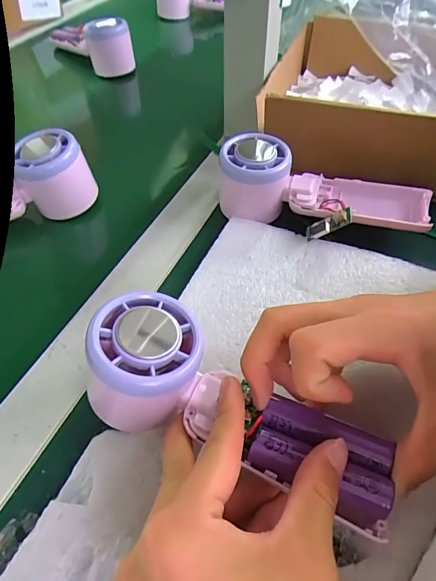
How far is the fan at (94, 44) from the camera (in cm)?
55.6
